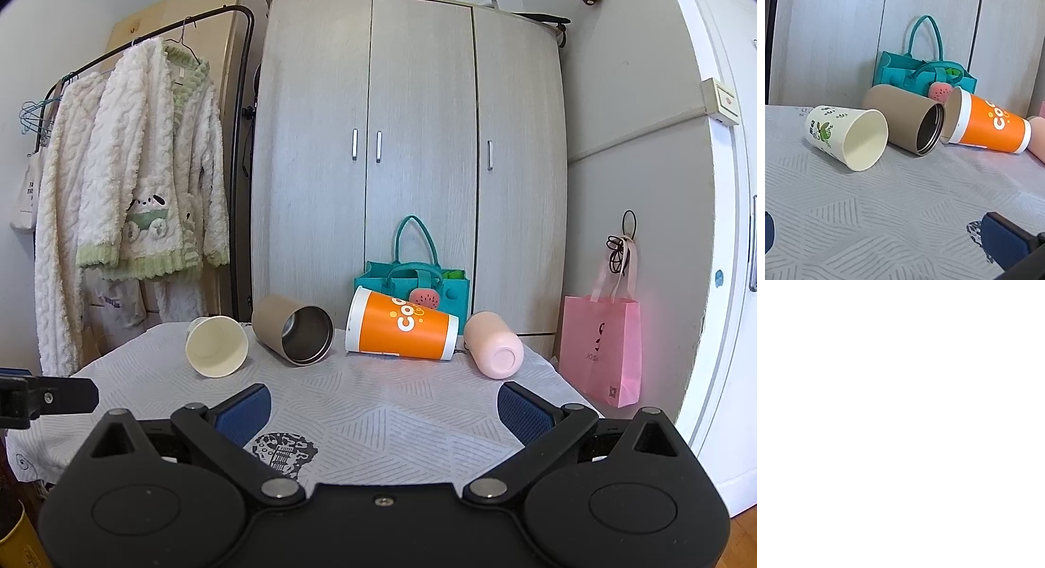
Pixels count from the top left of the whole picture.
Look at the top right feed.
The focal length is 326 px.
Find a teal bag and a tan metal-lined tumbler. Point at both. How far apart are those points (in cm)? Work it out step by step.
Teal bag: at (924, 76), depth ≈ 88.8 cm
Tan metal-lined tumbler: at (905, 119), depth ≈ 40.4 cm
Gap in the image plane ≈ 18.6 cm
Depth gap = 88.8 − 40.4 = 48.4 cm
Straight-line distance = √(gap in the image plane² + depth gap²) = √(18.6² + 48.4²) = 51.9 cm
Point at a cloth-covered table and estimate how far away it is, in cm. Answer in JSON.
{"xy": [852, 219], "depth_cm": 27.5}
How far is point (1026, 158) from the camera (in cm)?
48.4
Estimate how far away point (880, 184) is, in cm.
34.0
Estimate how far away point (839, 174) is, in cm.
34.4
